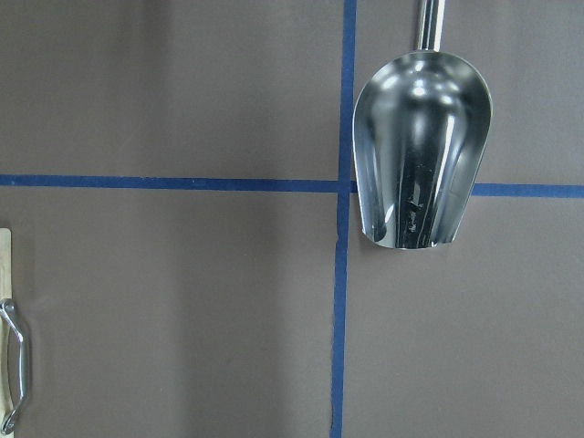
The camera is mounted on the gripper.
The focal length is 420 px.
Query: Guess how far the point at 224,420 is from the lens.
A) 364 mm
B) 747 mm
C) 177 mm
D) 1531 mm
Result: A
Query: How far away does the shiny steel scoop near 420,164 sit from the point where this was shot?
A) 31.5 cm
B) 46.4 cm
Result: A
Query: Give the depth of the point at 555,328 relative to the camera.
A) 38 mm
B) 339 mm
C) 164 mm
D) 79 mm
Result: B
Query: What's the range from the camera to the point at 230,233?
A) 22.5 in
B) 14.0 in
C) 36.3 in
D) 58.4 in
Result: B
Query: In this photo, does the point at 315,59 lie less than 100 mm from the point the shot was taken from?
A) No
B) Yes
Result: A
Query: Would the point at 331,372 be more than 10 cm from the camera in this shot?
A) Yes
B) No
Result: A
